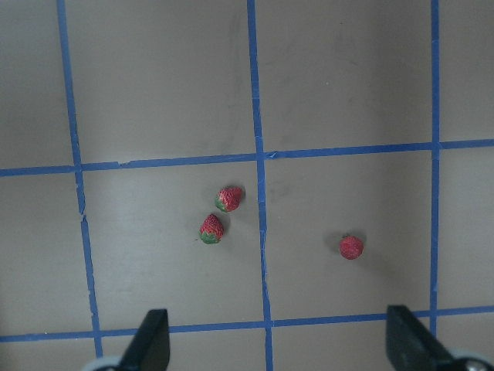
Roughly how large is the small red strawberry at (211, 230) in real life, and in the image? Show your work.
True size ~ 3.4 cm
Opposite edges: (204, 241), (219, 220)
Size in pixels = sqrt((219 - 204)**2 + (241 - 220)**2) = 26 px
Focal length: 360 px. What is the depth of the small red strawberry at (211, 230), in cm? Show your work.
Distance from the camera = focal length * true size / size in pixels = 360 * 3.4 / 26 = 47.1 cm
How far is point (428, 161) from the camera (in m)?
0.48
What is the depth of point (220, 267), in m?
0.50
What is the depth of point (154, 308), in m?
0.50
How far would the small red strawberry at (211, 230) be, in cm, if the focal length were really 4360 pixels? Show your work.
Distance from the camera = focal length * true size / size in pixels = 4360 * 3.4 / 26 = 570.2 cm
